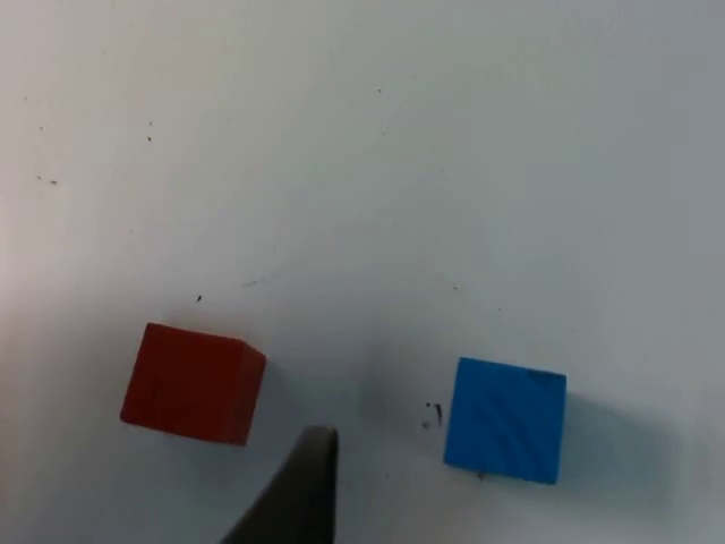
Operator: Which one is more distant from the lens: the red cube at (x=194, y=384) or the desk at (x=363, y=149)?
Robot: the desk
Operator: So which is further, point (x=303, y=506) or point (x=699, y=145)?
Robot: point (x=699, y=145)
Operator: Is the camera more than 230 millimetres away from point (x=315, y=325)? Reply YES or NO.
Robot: YES
